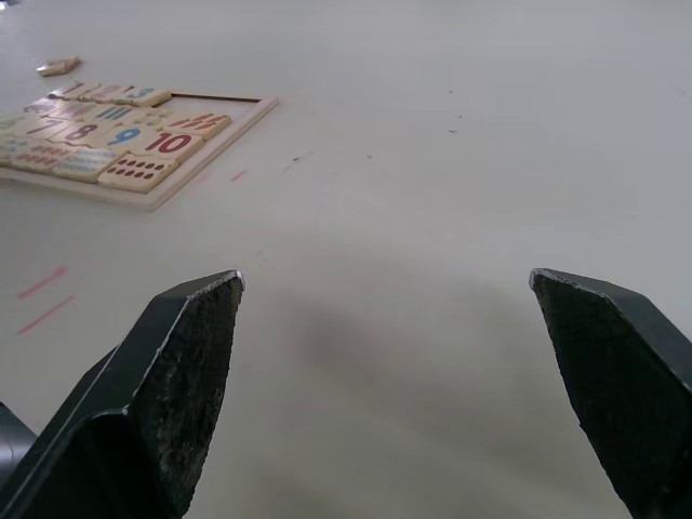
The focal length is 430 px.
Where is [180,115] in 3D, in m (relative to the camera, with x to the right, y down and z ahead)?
(-0.107, -0.093, 0.272)

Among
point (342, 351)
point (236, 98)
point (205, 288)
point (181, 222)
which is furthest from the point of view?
point (236, 98)

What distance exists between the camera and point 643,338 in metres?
0.07

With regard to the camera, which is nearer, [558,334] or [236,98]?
[558,334]

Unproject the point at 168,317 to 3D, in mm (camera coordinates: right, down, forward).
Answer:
(-29, 10, 69)

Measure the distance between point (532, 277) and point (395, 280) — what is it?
5.7 cm

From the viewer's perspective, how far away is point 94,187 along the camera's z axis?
0.22m

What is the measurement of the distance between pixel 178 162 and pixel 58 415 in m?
0.20

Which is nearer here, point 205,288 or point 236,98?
point 205,288

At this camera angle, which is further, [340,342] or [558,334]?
[340,342]

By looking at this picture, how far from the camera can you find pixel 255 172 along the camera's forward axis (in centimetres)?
21.8

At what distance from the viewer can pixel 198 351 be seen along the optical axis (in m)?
0.07

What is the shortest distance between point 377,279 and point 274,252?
45 millimetres

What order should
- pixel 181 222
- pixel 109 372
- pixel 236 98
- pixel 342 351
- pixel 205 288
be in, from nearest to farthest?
pixel 109 372, pixel 205 288, pixel 342 351, pixel 181 222, pixel 236 98

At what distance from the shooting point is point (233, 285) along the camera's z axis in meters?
0.10

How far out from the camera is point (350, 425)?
4.25 inches

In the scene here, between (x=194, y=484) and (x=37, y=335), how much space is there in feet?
0.39

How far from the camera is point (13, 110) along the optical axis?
32.9cm

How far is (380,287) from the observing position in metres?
0.15

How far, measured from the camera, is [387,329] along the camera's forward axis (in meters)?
0.13

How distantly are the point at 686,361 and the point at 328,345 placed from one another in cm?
8.9

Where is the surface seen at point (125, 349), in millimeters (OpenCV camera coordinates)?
(-33, 14, 63)

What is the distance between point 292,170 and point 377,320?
109 millimetres
